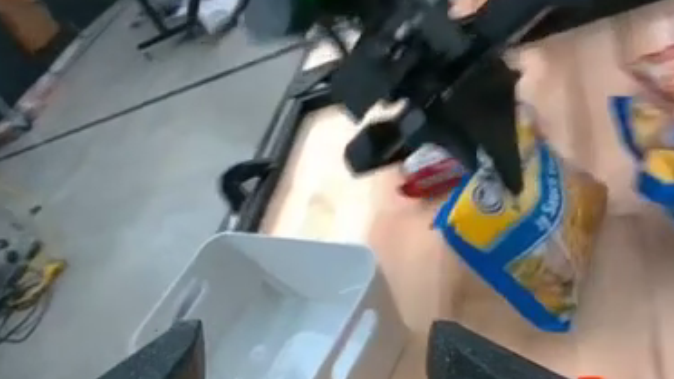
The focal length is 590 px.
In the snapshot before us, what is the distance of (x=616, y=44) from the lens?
0.61 m

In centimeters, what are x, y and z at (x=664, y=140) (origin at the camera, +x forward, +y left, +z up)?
(40.8, -20.8, 3.0)

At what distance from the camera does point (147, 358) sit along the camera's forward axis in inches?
3.24

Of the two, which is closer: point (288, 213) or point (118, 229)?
point (288, 213)

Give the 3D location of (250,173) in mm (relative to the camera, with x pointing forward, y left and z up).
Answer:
(704, 105, 19)

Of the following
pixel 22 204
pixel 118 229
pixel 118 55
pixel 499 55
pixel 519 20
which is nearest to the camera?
pixel 519 20

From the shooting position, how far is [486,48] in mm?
379

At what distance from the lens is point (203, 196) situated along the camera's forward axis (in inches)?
110.62

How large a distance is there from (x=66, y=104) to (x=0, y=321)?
10.279ft

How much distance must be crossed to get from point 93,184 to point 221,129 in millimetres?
999

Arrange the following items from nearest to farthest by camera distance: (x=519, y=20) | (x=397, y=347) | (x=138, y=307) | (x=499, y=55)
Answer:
(x=519, y=20), (x=499, y=55), (x=397, y=347), (x=138, y=307)

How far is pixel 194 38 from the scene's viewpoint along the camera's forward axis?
4848 millimetres

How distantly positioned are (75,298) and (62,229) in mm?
816

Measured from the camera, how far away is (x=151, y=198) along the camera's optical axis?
307.2 cm

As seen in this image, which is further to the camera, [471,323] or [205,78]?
[205,78]

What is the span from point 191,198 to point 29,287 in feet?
3.31

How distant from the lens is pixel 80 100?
204.86 inches

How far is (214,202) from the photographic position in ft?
8.96

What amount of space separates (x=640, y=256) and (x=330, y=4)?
26.6 centimetres

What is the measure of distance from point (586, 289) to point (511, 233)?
0.08 metres

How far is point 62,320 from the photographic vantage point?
2533 millimetres

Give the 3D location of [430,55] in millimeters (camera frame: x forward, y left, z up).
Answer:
(380, -55, 81)
